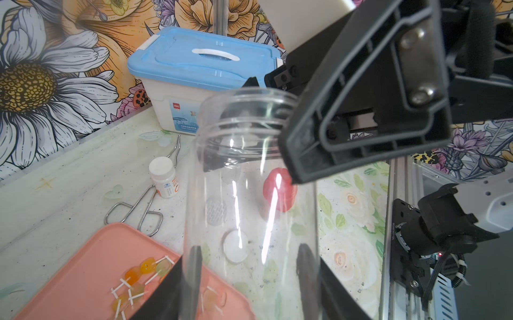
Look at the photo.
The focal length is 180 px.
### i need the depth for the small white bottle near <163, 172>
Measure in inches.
That's 13.2in.

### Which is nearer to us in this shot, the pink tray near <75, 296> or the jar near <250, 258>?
Should be the jar.

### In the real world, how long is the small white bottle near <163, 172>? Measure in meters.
close to 0.088m

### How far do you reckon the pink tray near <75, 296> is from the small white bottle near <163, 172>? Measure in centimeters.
About 20.7cm apart.

